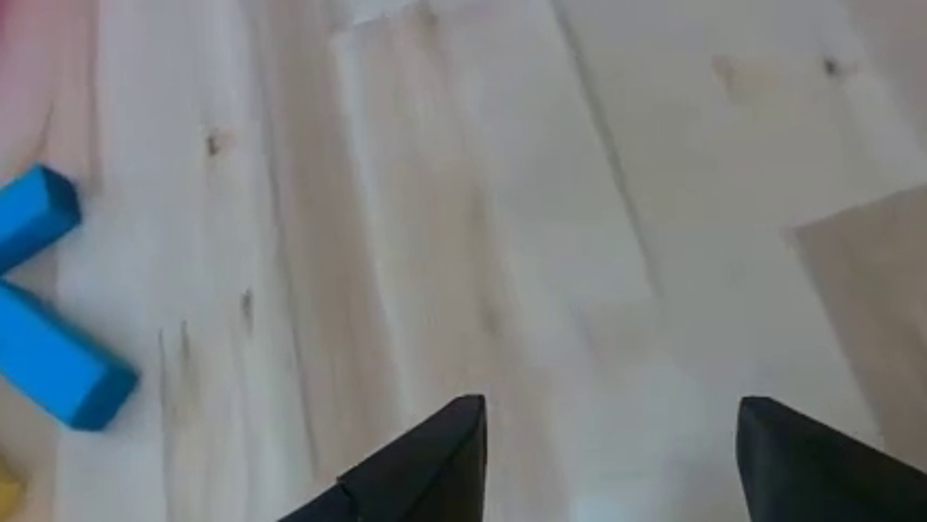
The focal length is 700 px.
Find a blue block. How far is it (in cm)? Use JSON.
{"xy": [46, 356], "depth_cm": 24.6}
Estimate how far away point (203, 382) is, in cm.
24.4
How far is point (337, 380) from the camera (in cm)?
23.2
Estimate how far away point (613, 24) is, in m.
0.251
